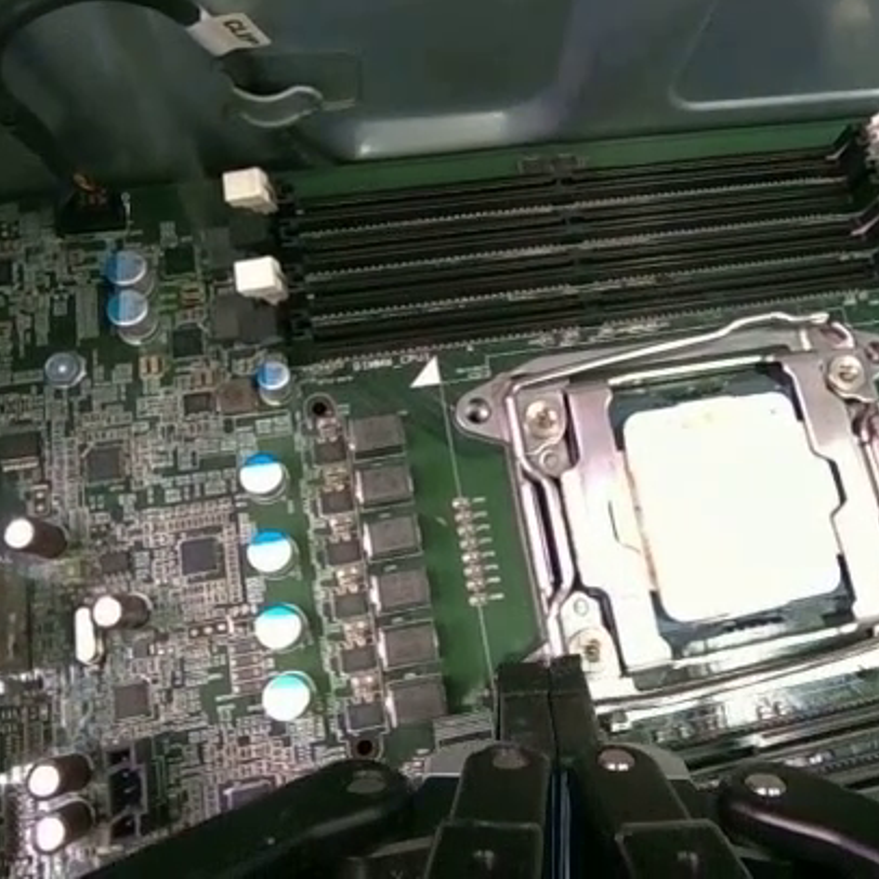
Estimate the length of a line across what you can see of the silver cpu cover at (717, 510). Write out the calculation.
Real size ≈ 7.3 cm
Opposite edges: (661, 342), (776, 685)
Size in pixels = √((776 − 661)² + (685 − 342)²) = 362 px
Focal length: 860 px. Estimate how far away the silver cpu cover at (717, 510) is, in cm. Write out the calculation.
Distance from the camera = focal length × real size / size in pixels = 860 × 7.3 / 362 = 17.3 cm
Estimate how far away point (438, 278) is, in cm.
18.7
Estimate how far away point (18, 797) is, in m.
0.149
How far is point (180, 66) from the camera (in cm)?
15.9
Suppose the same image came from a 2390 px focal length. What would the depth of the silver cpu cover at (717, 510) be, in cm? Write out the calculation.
Distance from the camera = focal length × real size / size in pixels = 2390 × 7.3 / 362 = 48.2 cm
